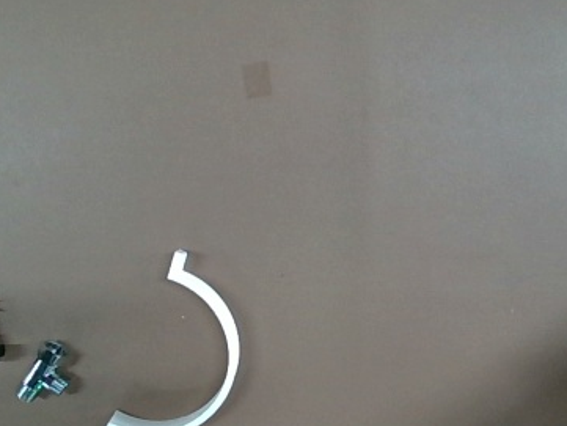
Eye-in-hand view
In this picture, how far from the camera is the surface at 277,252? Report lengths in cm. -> Roughly 55.9 cm.
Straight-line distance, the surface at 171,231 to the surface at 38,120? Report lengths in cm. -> Roughly 15.3 cm.
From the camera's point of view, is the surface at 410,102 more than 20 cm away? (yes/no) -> Yes.
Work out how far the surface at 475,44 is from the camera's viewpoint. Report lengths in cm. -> Roughly 54.9 cm.
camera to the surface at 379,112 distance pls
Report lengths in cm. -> Roughly 55.3 cm.
